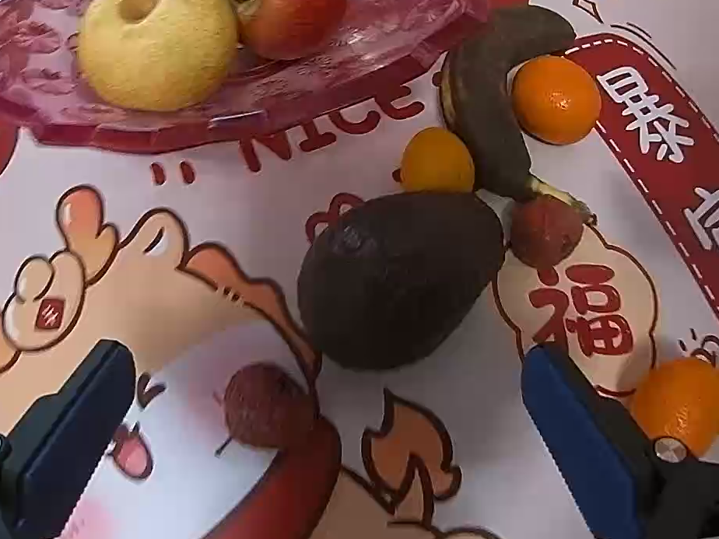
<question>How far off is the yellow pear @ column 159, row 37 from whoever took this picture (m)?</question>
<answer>0.170 metres</answer>
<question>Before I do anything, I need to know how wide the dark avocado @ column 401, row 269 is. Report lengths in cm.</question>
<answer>7.4 centimetres</answer>
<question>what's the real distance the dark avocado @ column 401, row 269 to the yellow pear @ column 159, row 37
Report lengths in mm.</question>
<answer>125 millimetres</answer>
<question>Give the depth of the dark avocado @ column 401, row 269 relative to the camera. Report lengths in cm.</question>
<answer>14.4 centimetres</answer>
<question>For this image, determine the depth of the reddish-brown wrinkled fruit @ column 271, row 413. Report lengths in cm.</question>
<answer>14.6 centimetres</answer>
